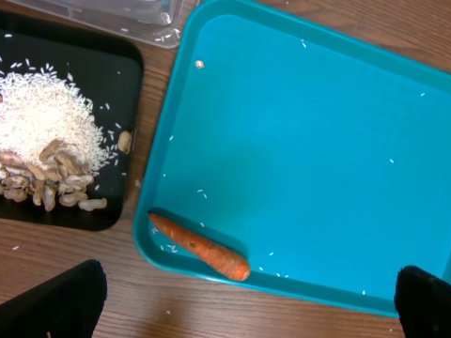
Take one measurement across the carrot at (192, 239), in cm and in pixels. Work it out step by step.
Real span ~ 13.0 cm
Opposite edges: (149, 212), (249, 276)
Span in the image = sqrt((249 - 149)**2 + (276 - 212)**2) = 119 px
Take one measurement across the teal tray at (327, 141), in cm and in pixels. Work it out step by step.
Real span ~ 30.4 cm
Opposite edges: (287, 296), (360, 42)
Span in the image = sqrt((360 - 287)**2 + (296 - 42)**2) = 264 px
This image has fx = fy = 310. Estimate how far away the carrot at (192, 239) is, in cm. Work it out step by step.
Distance = focal length * real span / span in the image = 310 * 13.0 / 119 = 33.9 cm
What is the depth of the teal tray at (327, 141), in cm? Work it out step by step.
Distance = focal length * real span / span in the image = 310 * 30.4 / 264 = 35.7 cm
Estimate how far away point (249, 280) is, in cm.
35.9
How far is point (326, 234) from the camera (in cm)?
37.3
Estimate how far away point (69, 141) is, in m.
0.313
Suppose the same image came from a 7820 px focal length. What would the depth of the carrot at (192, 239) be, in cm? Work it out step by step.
Distance = focal length * real span / span in the image = 7820 * 13.0 / 119 = 854.3 cm
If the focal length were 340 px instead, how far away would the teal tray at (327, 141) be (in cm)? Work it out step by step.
Distance = focal length * real span / span in the image = 340 * 30.4 / 264 = 39.2 cm
